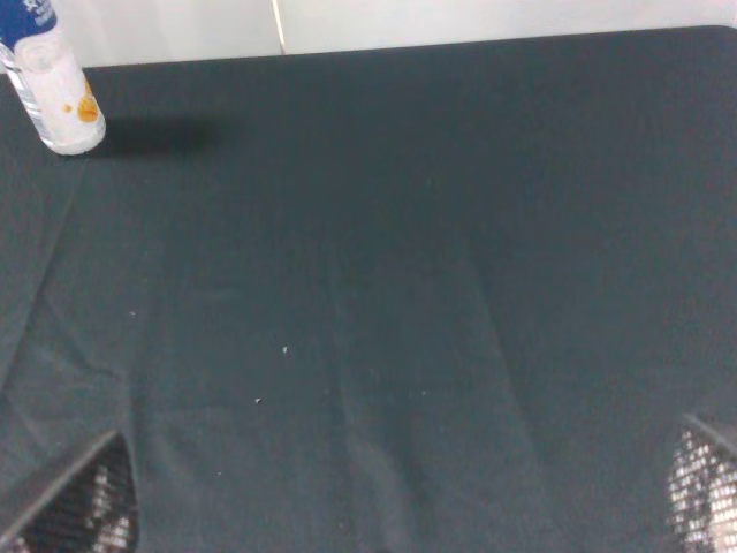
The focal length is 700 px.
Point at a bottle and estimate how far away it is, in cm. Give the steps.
Position in the image: (37, 57)
Endpoints: (16, 88), (75, 61)
Size in pixels = √((75 − 16)² + (88 − 61)²) = 65 px
Real size ≈ 4.8 cm
Depth = focal length × real size ÷ size in pixels = 700 × 4.8 ÷ 65 = 51.7 cm
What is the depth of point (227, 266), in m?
0.498
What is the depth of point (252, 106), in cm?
61.8
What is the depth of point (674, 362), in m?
0.435
